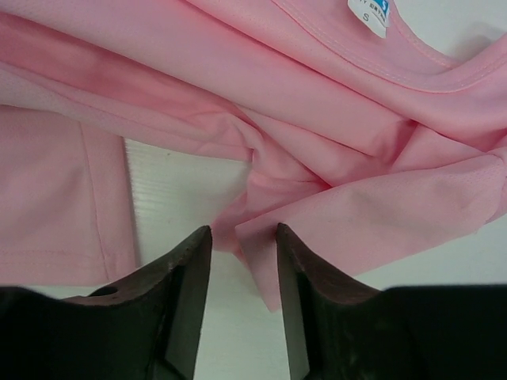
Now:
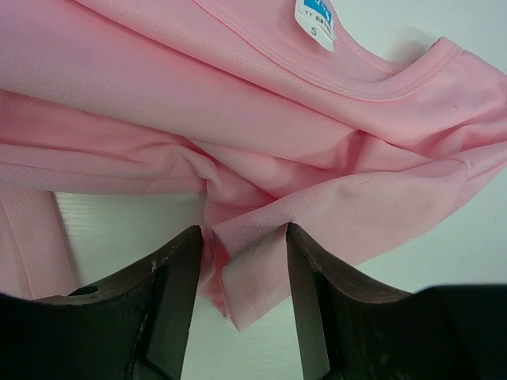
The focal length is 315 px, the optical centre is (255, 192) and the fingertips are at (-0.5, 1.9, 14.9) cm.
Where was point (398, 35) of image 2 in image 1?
[462, 30]
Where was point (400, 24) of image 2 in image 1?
[467, 19]
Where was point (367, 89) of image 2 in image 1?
[419, 79]
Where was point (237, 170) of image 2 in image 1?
[282, 144]
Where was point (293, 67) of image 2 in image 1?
[341, 50]
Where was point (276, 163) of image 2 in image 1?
[320, 141]
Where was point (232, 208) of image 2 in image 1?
[273, 179]
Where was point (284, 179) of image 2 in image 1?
[328, 159]
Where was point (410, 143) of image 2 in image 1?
[464, 136]
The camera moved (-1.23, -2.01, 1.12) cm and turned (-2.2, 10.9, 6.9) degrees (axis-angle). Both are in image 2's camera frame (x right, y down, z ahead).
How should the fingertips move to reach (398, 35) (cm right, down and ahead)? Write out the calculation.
Match in image 1: (462, 30)
Lens distortion: small
With the camera's turn undone = (462, 30) rotated by (2.2, -10.9, -6.9) degrees = (369, 12)
Parallax in x = 369 - 398 = -29 px
Pixels from centre = 369 - 255 = 114 px
Depth = (focal length * move right - pixels from centre * move ahead) / parallax = (315 * (-1.23) - 114 * 1.12) / (-29) = (-387.45 - 127.68) / (-29) = -515.13 / (-29) = 17.8 cm
Right of the camera ~ 8.2 cm
Down from the camera ~ -9.0 cm
From the fingertips = (right, down, depth) - fingertips = (8.2, -9.0, 17.8) - (-0.5, 1.9, 14.9) = (8.7, -10.9, 2.9) cm
Between the fingers? no
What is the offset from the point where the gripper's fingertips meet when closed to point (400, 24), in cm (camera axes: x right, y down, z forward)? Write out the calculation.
Match in image 1: (467, 19)
Lens distortion: small
With the camera's turn undone = (467, 19) rotated by (2.2, -10.9, -6.9) degrees = (372, 1)
Parallax in x = 372 - 400 = -28 px
Pixels from centre = 372 - 255 = 117 px
Depth = (focal length * move right - pixels from centre * move ahead) / parallax = (315 * (-1.23) - 117 * 1.12) / (-28) = (-387.45 - 131.04) / (-28) = -518.49 / (-28) = 18.5 cm
Right of the camera ~ 8.7 cm
Down from the camera ~ -10.0 cm
From the fingertips = (right, down, depth) - fingertips = (8.7, -10.0, 18.5) - (-0.5, 1.9, 14.9) = (9.2, -11.9, 3.6) cm
Between the fingers? no
